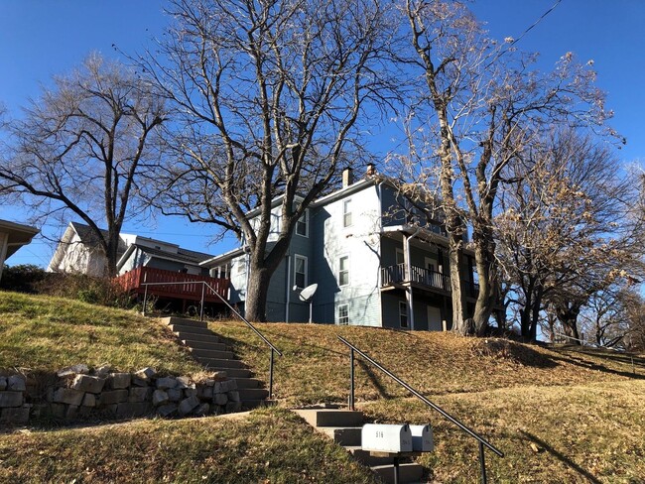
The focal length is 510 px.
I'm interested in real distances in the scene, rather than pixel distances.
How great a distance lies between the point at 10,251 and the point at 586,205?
1962 cm

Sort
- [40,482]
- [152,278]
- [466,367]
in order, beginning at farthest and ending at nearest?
[152,278]
[466,367]
[40,482]

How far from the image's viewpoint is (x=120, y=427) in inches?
256

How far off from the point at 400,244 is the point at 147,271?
12.0 metres

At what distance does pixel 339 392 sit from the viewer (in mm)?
10156

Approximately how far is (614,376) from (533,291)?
9940mm

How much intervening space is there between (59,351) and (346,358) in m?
6.49

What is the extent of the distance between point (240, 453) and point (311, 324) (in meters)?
10.2

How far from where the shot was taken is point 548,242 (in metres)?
13.9

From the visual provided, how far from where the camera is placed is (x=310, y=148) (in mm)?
19750

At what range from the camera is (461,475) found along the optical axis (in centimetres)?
679

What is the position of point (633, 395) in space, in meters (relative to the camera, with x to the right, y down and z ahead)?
(7.35, 3.62, 11.97)

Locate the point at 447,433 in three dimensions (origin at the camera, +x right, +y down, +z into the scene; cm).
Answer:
(195, 300, 791)

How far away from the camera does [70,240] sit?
139 feet

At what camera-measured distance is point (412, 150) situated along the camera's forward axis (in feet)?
51.5

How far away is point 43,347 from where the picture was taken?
8836mm

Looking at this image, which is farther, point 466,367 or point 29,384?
point 466,367

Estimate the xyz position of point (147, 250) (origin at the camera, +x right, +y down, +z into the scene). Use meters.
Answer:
(-10.77, 0.52, 31.14)

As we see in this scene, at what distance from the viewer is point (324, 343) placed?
13523mm

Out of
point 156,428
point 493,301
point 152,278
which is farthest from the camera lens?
point 152,278

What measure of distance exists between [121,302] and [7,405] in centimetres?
893

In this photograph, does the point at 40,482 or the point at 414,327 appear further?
the point at 414,327

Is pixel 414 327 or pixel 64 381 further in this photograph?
pixel 414 327
